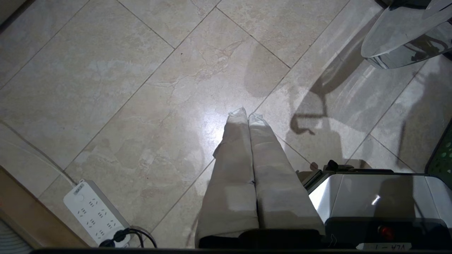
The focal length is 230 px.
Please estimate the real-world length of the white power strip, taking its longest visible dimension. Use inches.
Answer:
In the real world, the longest dimension of the white power strip is about 7.5in.
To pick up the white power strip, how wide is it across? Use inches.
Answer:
Side to side, the width of the white power strip is about 4.2in.
